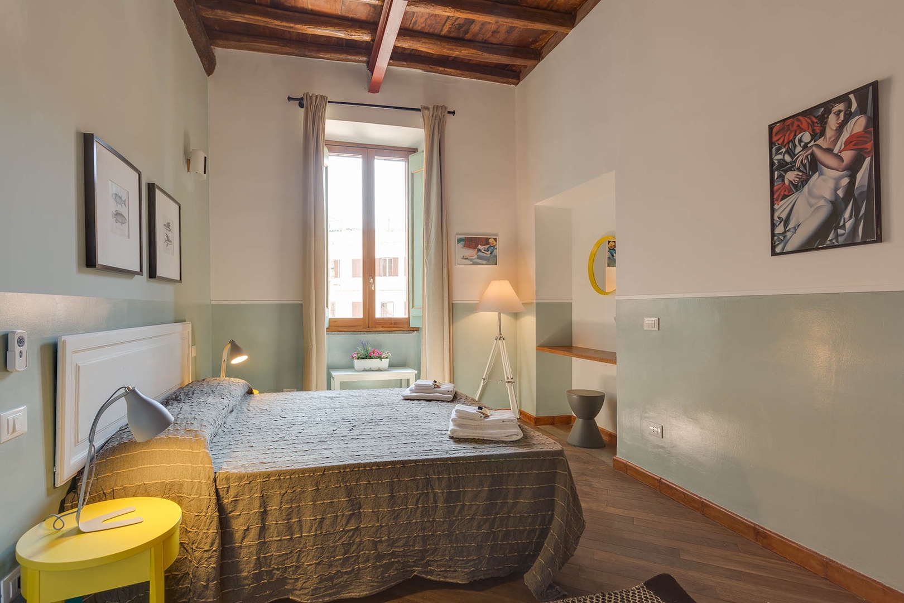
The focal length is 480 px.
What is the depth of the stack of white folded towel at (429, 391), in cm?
321.7
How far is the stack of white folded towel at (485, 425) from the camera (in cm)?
231.6
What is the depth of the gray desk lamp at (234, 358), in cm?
329.5
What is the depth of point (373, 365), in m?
4.78
